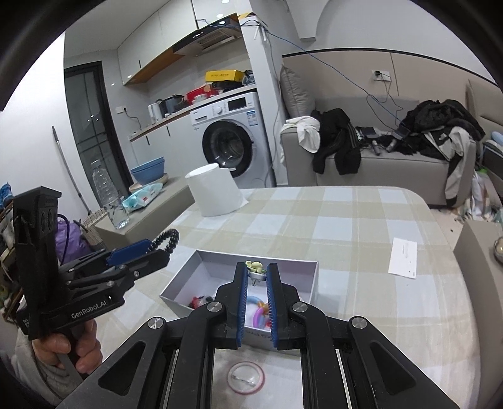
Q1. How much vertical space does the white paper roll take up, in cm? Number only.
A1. 11.9

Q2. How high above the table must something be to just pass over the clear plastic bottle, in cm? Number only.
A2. 25.5

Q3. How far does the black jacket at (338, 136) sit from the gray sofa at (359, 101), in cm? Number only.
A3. 56.2

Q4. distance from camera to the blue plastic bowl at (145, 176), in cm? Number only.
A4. 68.6

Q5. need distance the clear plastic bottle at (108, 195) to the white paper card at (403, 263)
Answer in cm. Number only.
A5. 70.8

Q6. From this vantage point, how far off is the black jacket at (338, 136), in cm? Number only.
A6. 108.0

